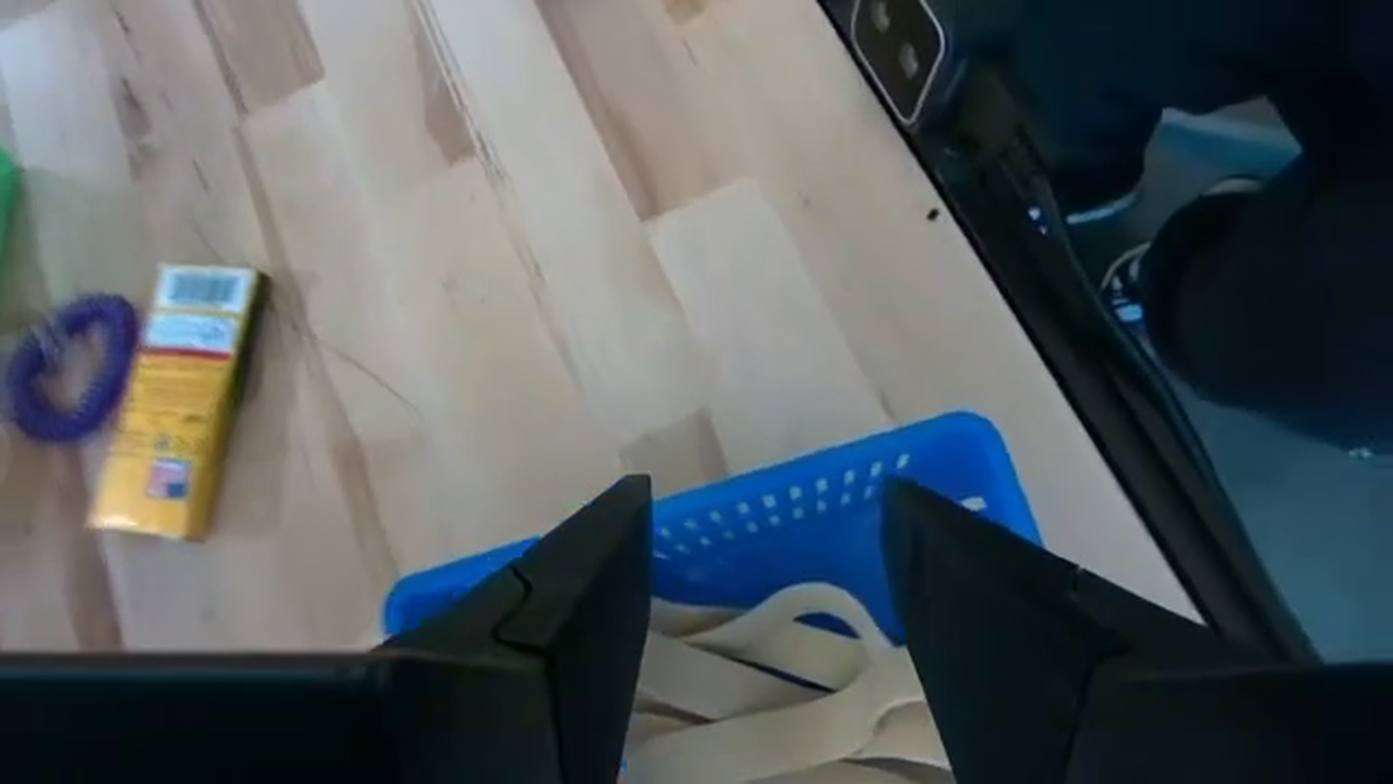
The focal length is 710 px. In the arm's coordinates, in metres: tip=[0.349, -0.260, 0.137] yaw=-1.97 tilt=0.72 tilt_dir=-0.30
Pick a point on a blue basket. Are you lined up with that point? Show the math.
Blue basket: pixel (771, 530)
Going straight down, the gripper lands at: (767, 590)
Gap right in the picture ≈ 0.002 m
Gap up in the picture ≈ 0.016 m
Picture right, in the arm's axes = (cos(yaw), sin(yaw)) = (cos(-1.97), sin(-1.97)) = (-0.389, -0.921)
Picture up, in the arm's axes = (-sin(yaw), cos(yaw)) = (0.921, -0.389)
Move = gap right * picture right + gap up * picture up = 0.002 * (-0.389, -0.921) + 0.016 * (0.921, -0.389) = (0.014, -0.008) m
Target = tip + move = (0.349, -0.260) + (0.014, -0.008) = (0.363, -0.268) m
Distance to move = sqrt(0.014^2 + (-0.008)^2) = 0.016 m
Lined up (within 0.02 m)? 0.016 < 0.02, so yes
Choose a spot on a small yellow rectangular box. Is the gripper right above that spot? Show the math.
Small yellow rectangular box: pixel (162, 471)
Going straight down, the gripper lands at: (767, 590)
Gap right in the picture ≈ -0.200 m
Gap up in the picture ≈ 0.038 m
Picture right, in the arm's axes = (cos(yaw), sin(yaw)) = (cos(-1.97), sin(-1.97)) = (-0.389, -0.921)
Picture up, in the arm's axes = (-sin(yaw), cos(yaw)) = (0.921, -0.389)
Move = gap right * picture right + gap up * picture up = -0.200 * (-0.389, -0.921) + 0.038 * (0.921, -0.389) = (0.113, 0.169) m
Target = tip + move = (0.349, -0.260) + (0.113, 0.169) = (0.462, -0.091) m
Distance to move = sqrt(0.113^2 + 0.169^2) = 0.203 m
Lined up (within 0.02 m)? 0.203 >= 0.02, so no
